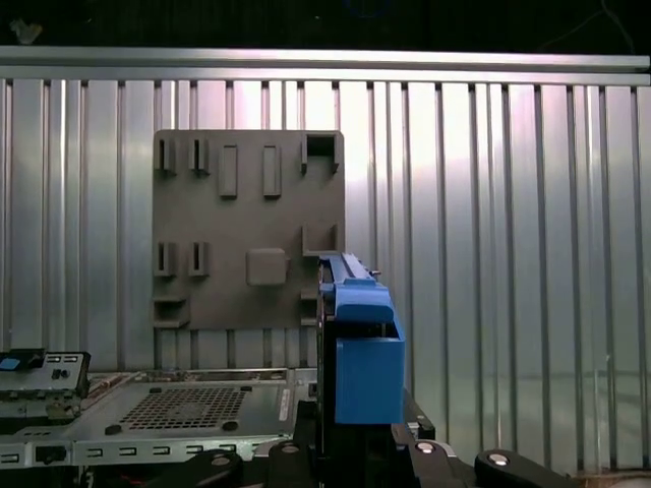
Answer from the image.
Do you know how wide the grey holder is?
204 millimetres

